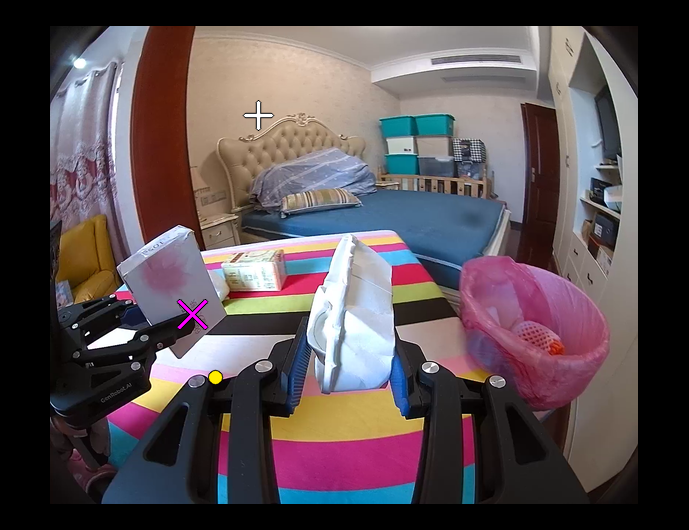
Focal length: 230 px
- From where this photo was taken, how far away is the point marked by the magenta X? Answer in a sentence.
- It's roughly 0.16 m from the lens.
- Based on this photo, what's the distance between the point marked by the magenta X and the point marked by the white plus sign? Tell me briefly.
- Looks like 2.50 m.
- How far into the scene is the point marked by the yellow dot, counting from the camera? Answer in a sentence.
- It's roughly 0.19 m from the lens.
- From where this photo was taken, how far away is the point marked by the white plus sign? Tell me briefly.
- 1.85 m or so.
